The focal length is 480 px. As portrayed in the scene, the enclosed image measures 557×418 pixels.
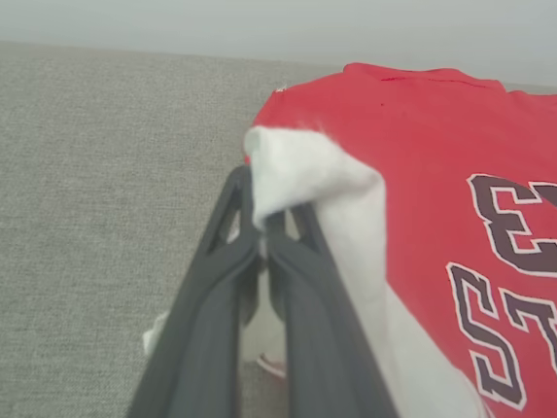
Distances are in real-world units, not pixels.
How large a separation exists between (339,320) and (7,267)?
0.216 metres

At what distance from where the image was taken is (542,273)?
0.888 ft

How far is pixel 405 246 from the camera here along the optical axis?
0.266m

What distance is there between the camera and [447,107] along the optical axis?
0.397 meters

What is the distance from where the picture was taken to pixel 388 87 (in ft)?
1.344

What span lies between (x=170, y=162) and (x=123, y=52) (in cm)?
19.3

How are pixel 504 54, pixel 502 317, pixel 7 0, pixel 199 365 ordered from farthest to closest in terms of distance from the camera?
pixel 504 54 > pixel 7 0 > pixel 502 317 > pixel 199 365

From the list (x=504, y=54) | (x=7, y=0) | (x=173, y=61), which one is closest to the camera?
(x=173, y=61)

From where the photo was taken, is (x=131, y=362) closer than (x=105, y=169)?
Yes

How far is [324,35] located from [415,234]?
0.411 meters

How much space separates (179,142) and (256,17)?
33.4 cm

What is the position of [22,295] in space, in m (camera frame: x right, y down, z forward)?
(-0.119, 0.039, 0.226)

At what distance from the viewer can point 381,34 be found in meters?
0.611

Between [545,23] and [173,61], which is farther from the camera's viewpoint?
[545,23]

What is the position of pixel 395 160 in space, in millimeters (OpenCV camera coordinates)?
(81, -34, 328)

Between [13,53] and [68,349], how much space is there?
0.311 meters

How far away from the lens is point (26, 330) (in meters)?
0.215

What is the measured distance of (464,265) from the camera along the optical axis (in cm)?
26.8

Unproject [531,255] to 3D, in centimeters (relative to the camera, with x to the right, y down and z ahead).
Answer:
(14.8, 2.7, 28.0)

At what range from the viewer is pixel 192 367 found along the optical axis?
6.4 cm

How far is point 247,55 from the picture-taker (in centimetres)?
61.8

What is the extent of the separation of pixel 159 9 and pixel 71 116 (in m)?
0.302

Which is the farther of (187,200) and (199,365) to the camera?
(187,200)
